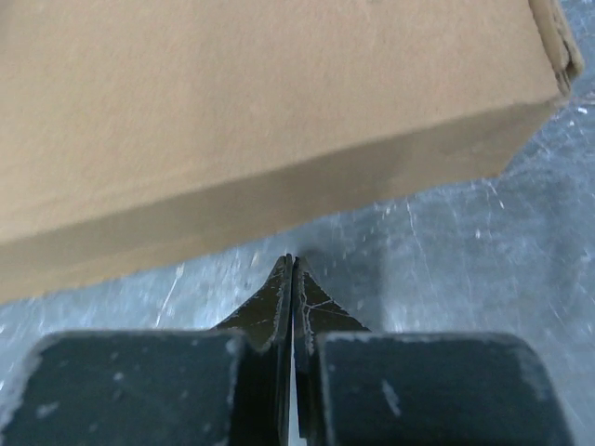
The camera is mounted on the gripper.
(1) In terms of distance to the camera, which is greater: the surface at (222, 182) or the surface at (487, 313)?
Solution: The surface at (487, 313).
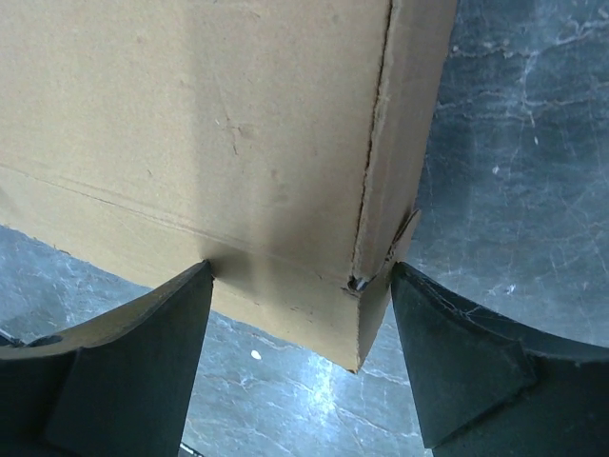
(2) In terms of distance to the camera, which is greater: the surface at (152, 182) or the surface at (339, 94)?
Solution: The surface at (152, 182).
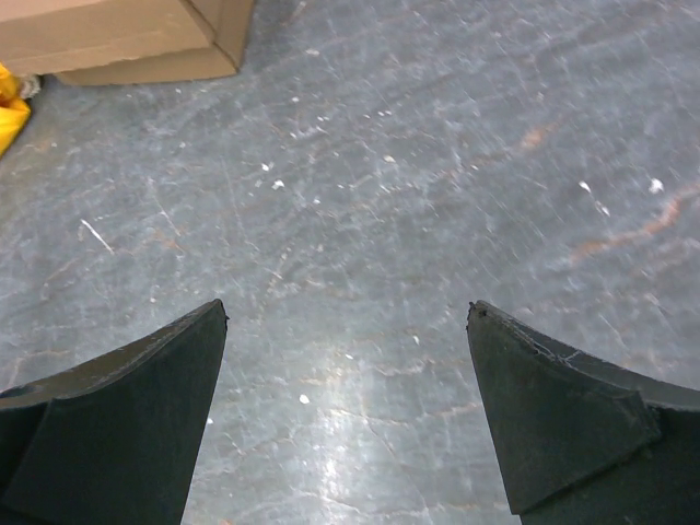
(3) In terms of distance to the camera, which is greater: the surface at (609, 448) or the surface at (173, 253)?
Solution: The surface at (173, 253).
